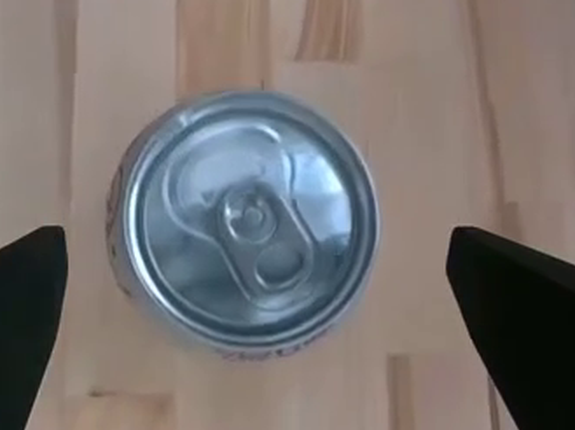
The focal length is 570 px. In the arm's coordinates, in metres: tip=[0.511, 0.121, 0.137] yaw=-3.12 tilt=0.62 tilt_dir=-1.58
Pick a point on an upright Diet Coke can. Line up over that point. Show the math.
Upright Diet Coke can: at (249, 221)
Spot straight below the gripper: (268, 257)
Offset right in the image: about -0.004 m
Offset up in the image: about 0.007 m
Image right, in the arm's axes = (cos(yaw), sin(yaw)) = (cos(-3.12), sin(-3.12)) = (-1.000, -0.022)
Image up, in the arm's axes = (-sin(yaw), cos(yaw)) = (0.022, -1.000)
Move = offset right * image right + offset up * image up = -0.004 * (-1.000, -0.022) + 0.007 * (0.022, -1.000) = (0.004, -0.007) m
Target = tip + move = (0.511, 0.121) + (0.004, -0.007) = (0.515, 0.114) m
Distance to move = sqrt(0.004^2 + (-0.007)^2) = 0.008 m
Already lined up (within 0.02 m)? 0.008 < 0.02, so yes
